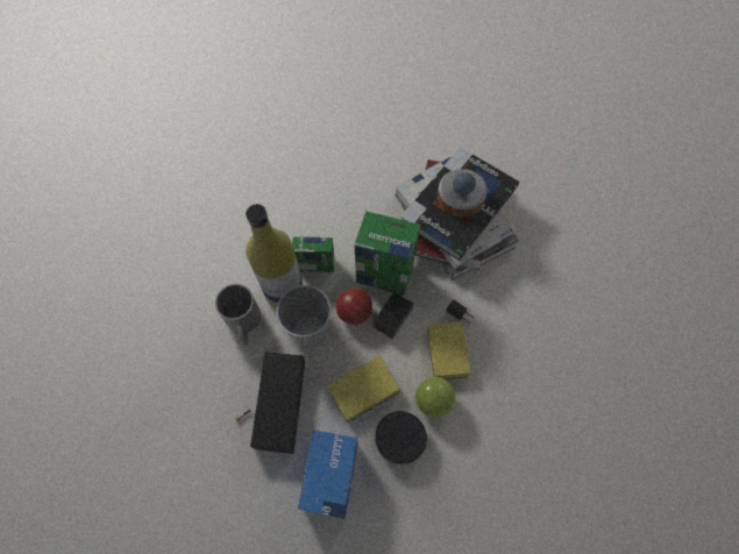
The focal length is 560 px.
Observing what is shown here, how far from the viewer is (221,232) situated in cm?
111.9

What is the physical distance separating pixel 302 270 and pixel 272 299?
0.329 ft

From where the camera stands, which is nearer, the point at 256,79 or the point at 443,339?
the point at 443,339

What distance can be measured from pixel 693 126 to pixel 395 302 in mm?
736

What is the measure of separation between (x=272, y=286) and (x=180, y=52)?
717mm

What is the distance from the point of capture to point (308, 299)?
0.990m

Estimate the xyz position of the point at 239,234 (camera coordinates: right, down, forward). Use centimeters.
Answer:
(-26.3, -8.5, 111.7)

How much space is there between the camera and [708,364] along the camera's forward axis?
40.13 inches

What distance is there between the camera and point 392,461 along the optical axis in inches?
36.15

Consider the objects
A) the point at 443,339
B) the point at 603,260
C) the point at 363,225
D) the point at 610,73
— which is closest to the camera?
the point at 363,225

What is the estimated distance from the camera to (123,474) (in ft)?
3.064

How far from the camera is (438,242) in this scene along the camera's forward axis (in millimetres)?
1029

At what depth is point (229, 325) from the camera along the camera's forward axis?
999 mm

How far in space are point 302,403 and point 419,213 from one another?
401 millimetres

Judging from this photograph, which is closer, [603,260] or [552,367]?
[552,367]

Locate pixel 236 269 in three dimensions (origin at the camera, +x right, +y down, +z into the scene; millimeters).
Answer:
(-260, -14, 1087)

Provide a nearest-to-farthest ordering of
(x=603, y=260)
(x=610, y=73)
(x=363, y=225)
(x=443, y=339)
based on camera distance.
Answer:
1. (x=363, y=225)
2. (x=443, y=339)
3. (x=603, y=260)
4. (x=610, y=73)

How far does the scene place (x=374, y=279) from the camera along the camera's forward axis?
1038 millimetres

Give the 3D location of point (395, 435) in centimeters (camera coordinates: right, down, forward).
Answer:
(4.1, 26.1, 93.1)

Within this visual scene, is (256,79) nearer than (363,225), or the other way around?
(363,225)

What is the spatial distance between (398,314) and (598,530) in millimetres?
458

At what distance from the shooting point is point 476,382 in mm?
1003

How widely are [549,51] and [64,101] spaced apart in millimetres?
1112
